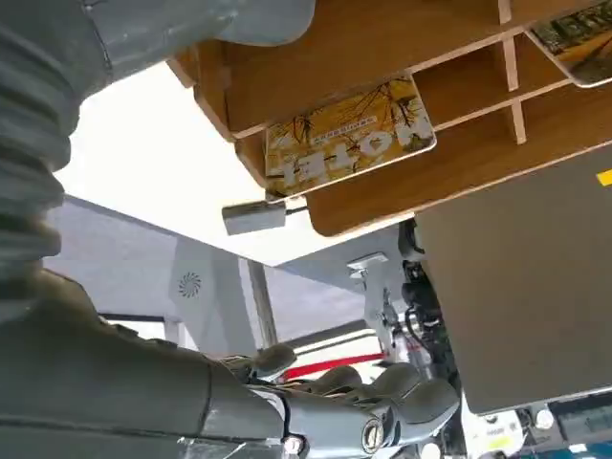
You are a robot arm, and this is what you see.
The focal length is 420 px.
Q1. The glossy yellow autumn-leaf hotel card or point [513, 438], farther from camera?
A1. point [513, 438]

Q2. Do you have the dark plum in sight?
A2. No

